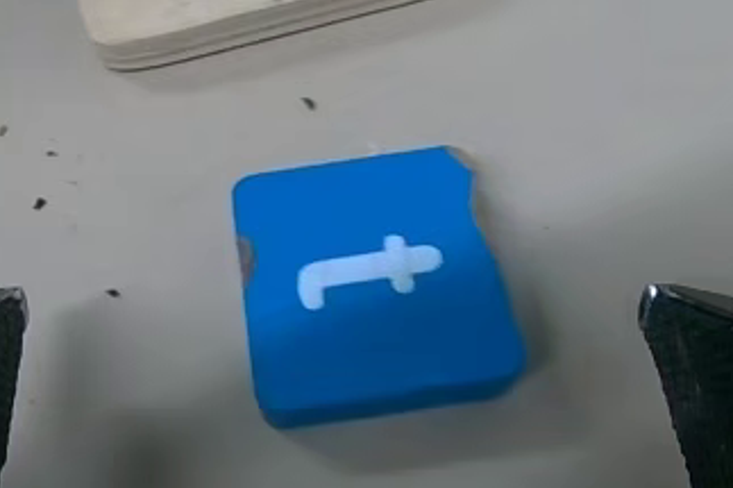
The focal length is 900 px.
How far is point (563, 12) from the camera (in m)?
0.14
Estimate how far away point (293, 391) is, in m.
0.11
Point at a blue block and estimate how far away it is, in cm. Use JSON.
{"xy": [377, 305], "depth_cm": 11.2}
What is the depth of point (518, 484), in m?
0.11
